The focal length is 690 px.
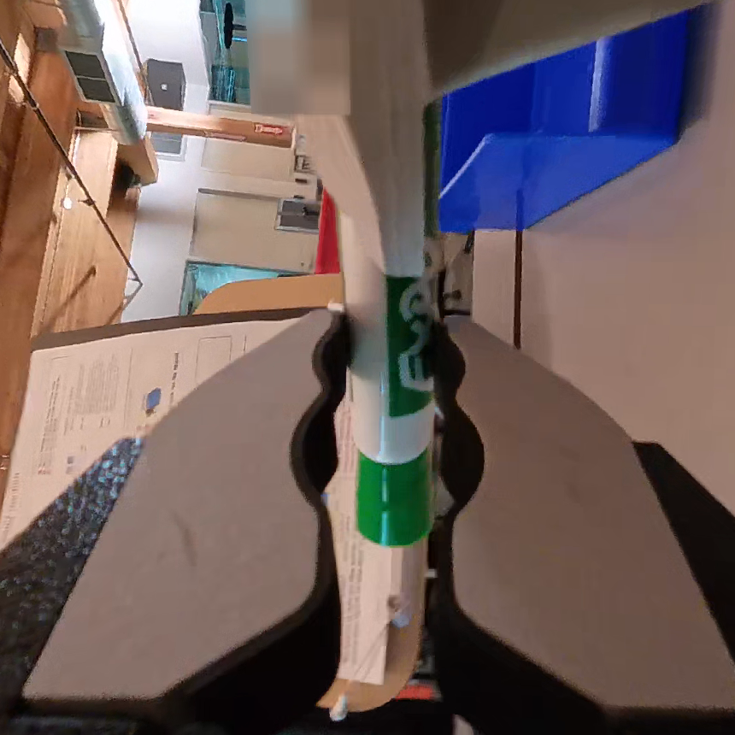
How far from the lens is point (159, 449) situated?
0.092 metres

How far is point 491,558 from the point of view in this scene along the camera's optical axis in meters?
0.076

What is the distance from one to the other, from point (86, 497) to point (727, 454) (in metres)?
0.281

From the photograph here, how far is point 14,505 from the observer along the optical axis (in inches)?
27.11

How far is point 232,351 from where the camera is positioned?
0.614m

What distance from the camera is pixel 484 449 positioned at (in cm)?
9.2

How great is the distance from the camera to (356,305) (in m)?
0.124

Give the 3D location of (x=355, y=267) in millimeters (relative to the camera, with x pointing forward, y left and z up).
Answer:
(120, 2, 17)

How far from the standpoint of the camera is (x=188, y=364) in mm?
628

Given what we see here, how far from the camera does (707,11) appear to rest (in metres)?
0.342

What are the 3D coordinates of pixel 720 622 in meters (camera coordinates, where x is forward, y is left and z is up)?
(0.068, -0.036, -0.026)

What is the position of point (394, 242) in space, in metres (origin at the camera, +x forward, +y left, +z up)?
(0.100, -0.004, 0.018)

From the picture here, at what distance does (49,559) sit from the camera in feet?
0.251
